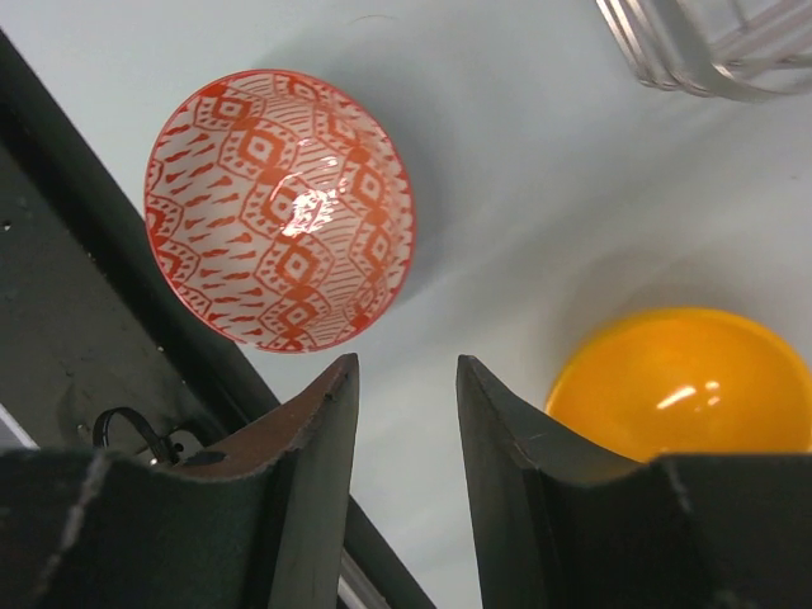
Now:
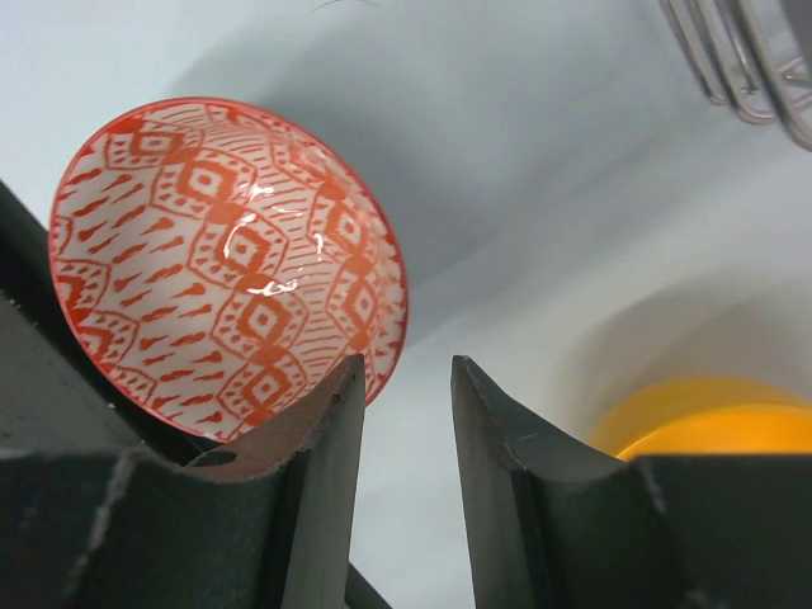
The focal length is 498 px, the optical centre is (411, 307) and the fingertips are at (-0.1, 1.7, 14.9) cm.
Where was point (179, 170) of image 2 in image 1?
[242, 137]
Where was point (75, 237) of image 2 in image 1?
[163, 179]
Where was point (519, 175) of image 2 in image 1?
[506, 148]
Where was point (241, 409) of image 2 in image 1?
[277, 328]
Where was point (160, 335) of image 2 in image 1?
[216, 269]
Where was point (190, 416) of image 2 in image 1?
[237, 329]
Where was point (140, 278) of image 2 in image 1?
[203, 222]
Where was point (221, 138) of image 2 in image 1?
[277, 110]
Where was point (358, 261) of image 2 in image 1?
[376, 214]
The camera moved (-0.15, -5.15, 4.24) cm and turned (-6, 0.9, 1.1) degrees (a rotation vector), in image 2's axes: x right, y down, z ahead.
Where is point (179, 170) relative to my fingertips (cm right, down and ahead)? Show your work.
In image 1: (242, 137)
Lens distortion: small
Corrected for the turn = (242, 137) rotated by (6, -0.9, -1.1) degrees = (222, 79)
Shift in y = 79 - 170 = -91 px
Pixels from centre = 79 - 307 = -228 px
Depth = (focal length * move down - pixels from centre * move ahead) / shift = (498 * (-5.15) - (-228) * 4.24) / (-91) = (-2564.7 - (-966.72)) / (-91) = -1597.98 / (-91) = 17.6 cm
Right of the camera: about -8.3 cm
Down from the camera: about -4.9 cm
Offset = (right, down, depth) - fingertips = (-8.3, -4.9, 17.6) - (-0.1, 1.7, 14.9) = (-8.2, -6.6, 2.7) cm
Would the fingertips close on that exact spot? no
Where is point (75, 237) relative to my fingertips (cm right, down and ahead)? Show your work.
In image 1: (163, 179)
Lens distortion: small
Corrected for the turn = (163, 179) rotated by (6, -0.9, -1.1) degrees = (142, 125)
Shift in y = 125 - 237 = -112 px
Pixels from centre = 125 - 307 = -182 px
Depth = (focal length * move down - pixels from centre * move ahead) / shift = (498 * (-5.15) - (-182) * 4.24) / (-112) = (-2564.7 - (-771.68)) / (-112) = -1793.02 / (-112) = 16.0 cm
Right of the camera: about -11.0 cm
Down from the camera: about -2.3 cm
Offset = (right, down, depth) - fingertips = (-11.0, -2.3, 16.0) - (-0.1, 1.7, 14.9) = (-10.9, -4.0, 1.1) cm
Would the fingertips close on that exact spot? no
